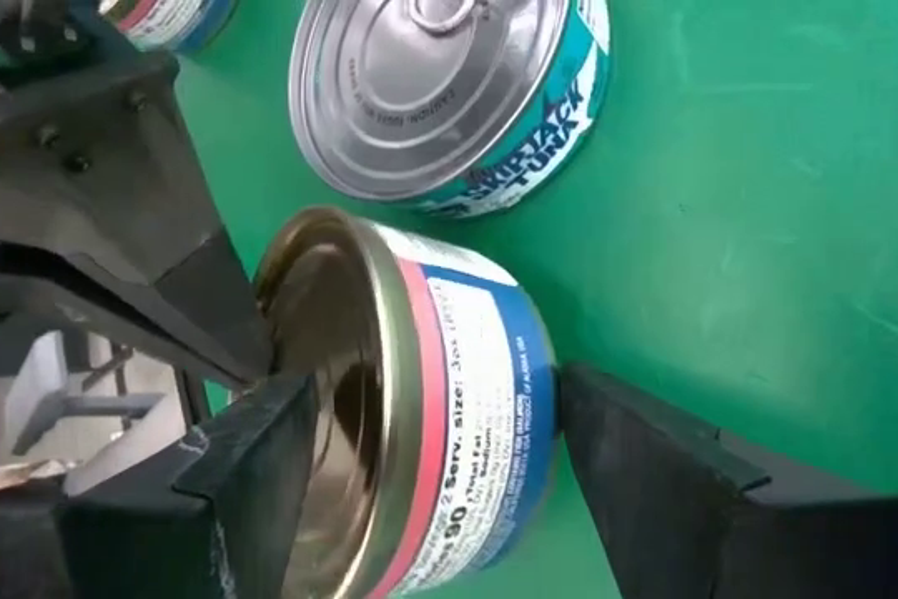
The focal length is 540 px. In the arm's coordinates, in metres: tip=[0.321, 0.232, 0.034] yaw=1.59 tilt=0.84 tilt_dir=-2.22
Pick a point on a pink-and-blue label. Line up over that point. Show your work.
Pink-and-blue label: at (434, 400)
Where the gripper would land: (449, 387)
Offset right in the picture ≈ 0.004 m
Offset up in the picture ≈ -0.001 m
Picture right, in the arm's axes = (cos(yaw), sin(yaw)) = (cos(1.59), sin(1.59)) = (-0.019, 1.000)
Picture up, in the arm's axes = (-sin(yaw), cos(yaw)) = (-1.000, -0.019)
Move = offset right × picture right + offset up × picture up = 0.004 × (-0.019, 1.000) + (-0.001) × (-1.000, -0.019) = (0.001, 0.004) m
Target = tip + move = (0.321, 0.232) + (0.001, 0.004) = (0.322, 0.236) m
Length of the move = √(0.001² + 0.004²) = 0.004 m
Already lined up (within 0.02 m)? 0.004 < 0.02, so yes
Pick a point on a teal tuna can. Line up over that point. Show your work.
Teal tuna can: at (449, 100)
Where the gripper would land: (449, 387)
Offset right in the picture ≈ -0.004 m
Offset up in the picture ≈ 0.065 m
Picture right, in the arm's axes = (cos(yaw), sin(yaw)) = (cos(1.59), sin(1.59)) = (-0.019, 1.000)
Picture up, in the arm's axes = (-sin(yaw), cos(yaw)) = (-1.000, -0.019)
Move = offset right × picture right + offset up × picture up = -0.004 × (-0.019, 1.000) + 0.065 × (-1.000, -0.019) = (-0.065, -0.005) m
Target = tip + move = (0.321, 0.232) + (-0.065, -0.005) = (0.256, 0.227) m
Length of the move = √((-0.065)² + (-0.005)²) = 0.065 m
Already lined up (within 0.02 m)? 0.065 ≥ 0.02, so no
